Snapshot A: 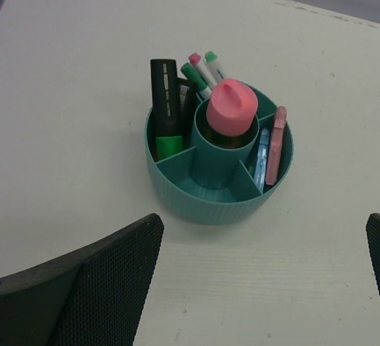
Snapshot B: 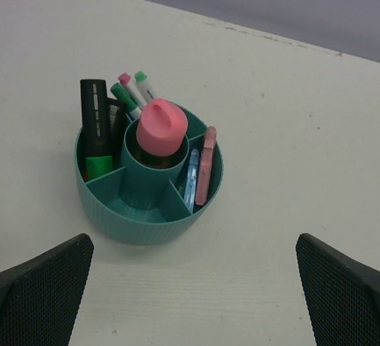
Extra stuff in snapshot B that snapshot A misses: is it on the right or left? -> right
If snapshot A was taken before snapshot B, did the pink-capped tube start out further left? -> no
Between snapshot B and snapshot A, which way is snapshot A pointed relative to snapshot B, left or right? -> left
